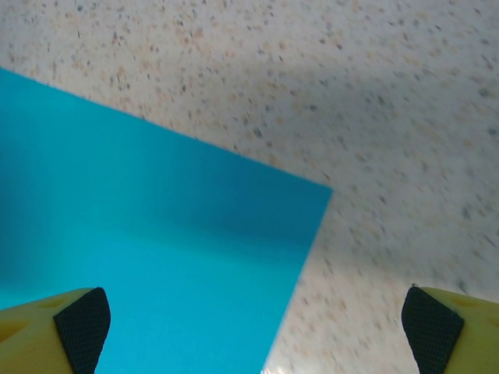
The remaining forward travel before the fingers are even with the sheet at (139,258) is 2.1 in.
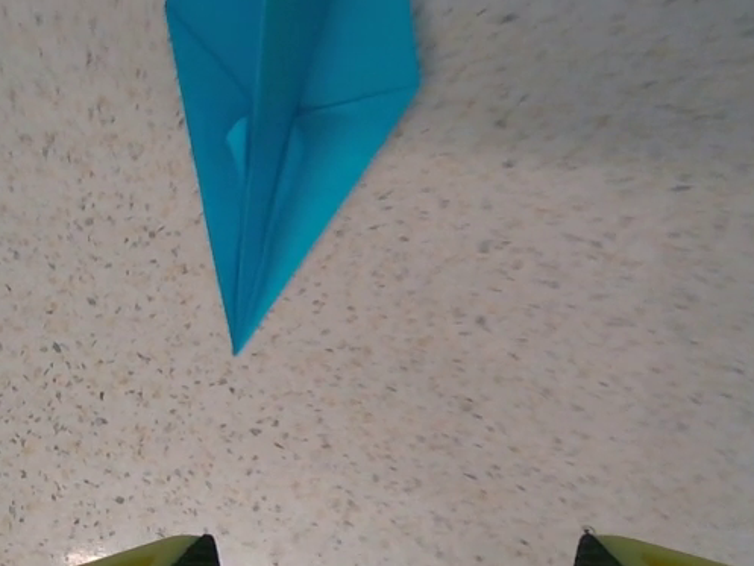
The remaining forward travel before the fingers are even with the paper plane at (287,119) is 7.6 in.
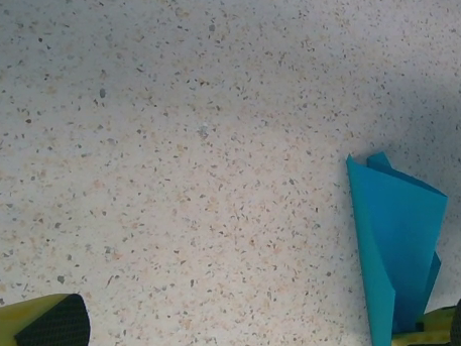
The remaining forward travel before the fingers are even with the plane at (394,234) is 7.2 in.
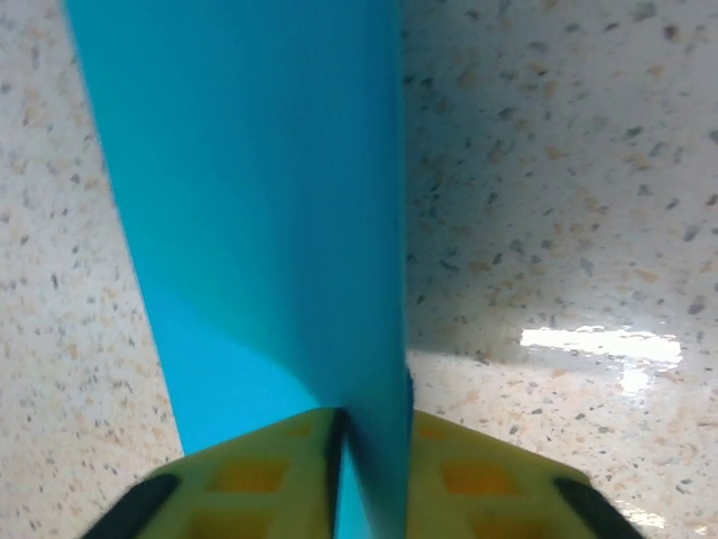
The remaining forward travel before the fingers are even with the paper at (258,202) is 1.1 in.
